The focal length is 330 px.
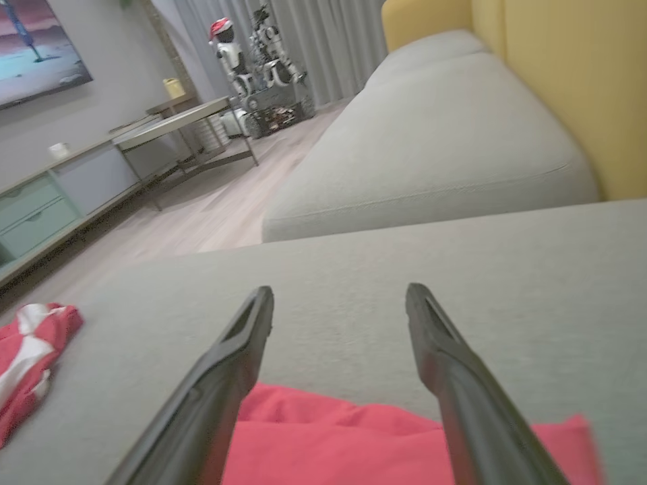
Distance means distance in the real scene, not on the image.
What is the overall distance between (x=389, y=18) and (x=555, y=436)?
9.443ft

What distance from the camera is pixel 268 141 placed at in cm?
295.5

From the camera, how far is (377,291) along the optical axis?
27.8 cm

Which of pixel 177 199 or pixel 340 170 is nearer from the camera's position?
pixel 340 170

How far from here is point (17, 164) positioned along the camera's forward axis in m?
2.080

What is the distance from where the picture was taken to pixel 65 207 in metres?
1.995

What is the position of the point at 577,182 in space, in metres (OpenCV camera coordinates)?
(0.357, -0.084, 0.454)

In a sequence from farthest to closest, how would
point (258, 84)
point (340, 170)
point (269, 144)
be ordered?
point (258, 84) > point (269, 144) > point (340, 170)

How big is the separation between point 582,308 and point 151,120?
3042 millimetres

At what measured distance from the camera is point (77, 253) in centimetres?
207.3

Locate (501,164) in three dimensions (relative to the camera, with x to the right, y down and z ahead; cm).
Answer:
(25.9, -11.3, 48.2)

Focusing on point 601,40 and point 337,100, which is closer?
point 601,40

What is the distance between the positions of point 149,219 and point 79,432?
6.942ft

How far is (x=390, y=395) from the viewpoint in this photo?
0.191 m

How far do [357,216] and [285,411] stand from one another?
397 mm

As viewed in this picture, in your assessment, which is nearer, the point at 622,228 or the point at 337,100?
the point at 622,228

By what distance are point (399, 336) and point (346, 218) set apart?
351 mm

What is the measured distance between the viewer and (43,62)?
225.1cm

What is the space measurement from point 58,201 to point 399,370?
2.395 meters

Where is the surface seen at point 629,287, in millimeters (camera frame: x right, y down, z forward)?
(196, 29, 199)

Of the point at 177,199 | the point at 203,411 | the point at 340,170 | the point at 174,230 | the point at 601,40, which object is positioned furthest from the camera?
the point at 177,199

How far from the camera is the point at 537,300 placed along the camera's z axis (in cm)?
21.5

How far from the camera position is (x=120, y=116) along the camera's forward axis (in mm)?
2776
